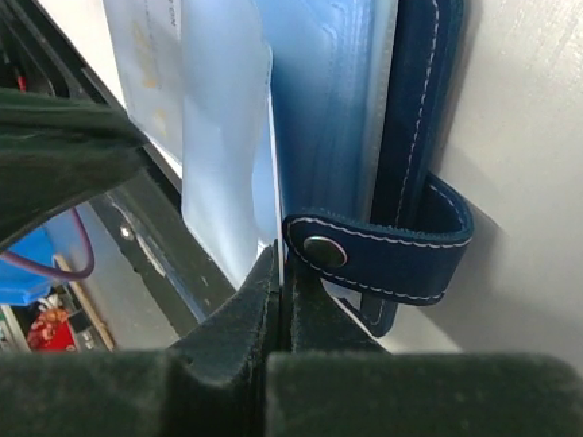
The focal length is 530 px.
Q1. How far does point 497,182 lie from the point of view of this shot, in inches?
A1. 4.0 in.

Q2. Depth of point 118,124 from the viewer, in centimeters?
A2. 13.5 cm.

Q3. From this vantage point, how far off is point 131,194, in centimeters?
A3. 32.0 cm.

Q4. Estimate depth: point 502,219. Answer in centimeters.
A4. 10.4 cm.

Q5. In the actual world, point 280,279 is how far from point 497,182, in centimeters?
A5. 5.0 cm.

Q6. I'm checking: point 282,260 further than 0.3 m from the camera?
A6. No.

